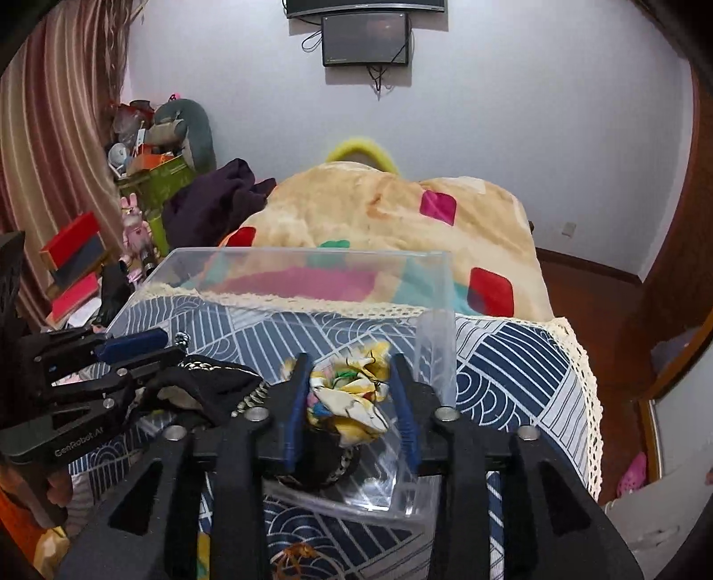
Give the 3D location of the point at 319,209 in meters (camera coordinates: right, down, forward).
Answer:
(-0.067, -0.200, 0.614)

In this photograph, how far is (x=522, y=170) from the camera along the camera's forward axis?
3.655 feet

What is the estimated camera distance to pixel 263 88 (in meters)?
1.110

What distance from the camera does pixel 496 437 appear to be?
0.228 ft

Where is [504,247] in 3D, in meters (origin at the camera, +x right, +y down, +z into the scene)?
(0.342, -0.108, 0.531)

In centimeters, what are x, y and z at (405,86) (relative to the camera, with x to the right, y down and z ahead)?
(26.5, -98.7, 100.1)

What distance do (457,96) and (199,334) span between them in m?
1.380

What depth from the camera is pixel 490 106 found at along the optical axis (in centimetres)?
95.1

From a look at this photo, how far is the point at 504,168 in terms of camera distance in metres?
1.141

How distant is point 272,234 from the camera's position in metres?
0.573

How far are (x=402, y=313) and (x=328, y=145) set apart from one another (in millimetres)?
1346

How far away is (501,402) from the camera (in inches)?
6.09

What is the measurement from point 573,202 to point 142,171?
2366 mm

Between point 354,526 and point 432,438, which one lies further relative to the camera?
point 354,526

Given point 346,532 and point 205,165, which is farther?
point 205,165

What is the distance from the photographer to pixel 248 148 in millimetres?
1373

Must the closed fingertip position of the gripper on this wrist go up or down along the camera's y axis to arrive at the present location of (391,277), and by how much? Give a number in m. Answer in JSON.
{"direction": "up", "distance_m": 0.051}

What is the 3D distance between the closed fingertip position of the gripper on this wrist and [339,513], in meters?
0.067

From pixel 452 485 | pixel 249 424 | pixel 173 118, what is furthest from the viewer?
pixel 173 118

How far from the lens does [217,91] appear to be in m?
1.129

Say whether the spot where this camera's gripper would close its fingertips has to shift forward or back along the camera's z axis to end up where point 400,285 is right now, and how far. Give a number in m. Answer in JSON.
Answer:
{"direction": "forward", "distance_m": 0.079}

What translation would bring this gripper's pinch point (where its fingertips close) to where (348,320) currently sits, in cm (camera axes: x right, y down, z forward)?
(-0.2, -1.6, 11.2)

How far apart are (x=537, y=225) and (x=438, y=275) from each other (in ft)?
5.096

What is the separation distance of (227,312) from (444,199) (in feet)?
1.739

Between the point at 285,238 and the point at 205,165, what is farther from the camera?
the point at 205,165

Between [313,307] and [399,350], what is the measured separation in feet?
0.287

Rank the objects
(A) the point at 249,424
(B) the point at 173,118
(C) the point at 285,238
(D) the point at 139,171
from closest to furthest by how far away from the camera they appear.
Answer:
(A) the point at 249,424, (C) the point at 285,238, (D) the point at 139,171, (B) the point at 173,118
